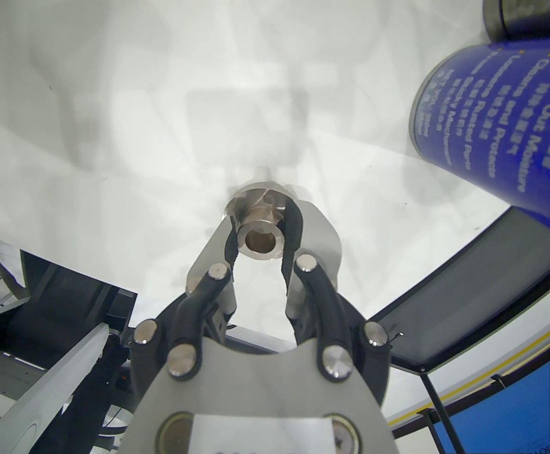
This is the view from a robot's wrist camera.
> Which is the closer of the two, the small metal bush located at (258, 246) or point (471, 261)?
The small metal bush located at (258, 246), by the look of it.
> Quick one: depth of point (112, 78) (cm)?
Roughly 10.4 cm from the viewpoint.
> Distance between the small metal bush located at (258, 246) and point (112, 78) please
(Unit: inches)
I'd say 4.8 in.
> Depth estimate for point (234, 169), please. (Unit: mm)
Its depth is about 131 mm.
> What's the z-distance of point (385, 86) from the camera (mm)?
Depth: 104 mm.
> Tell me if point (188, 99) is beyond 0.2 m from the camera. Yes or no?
no
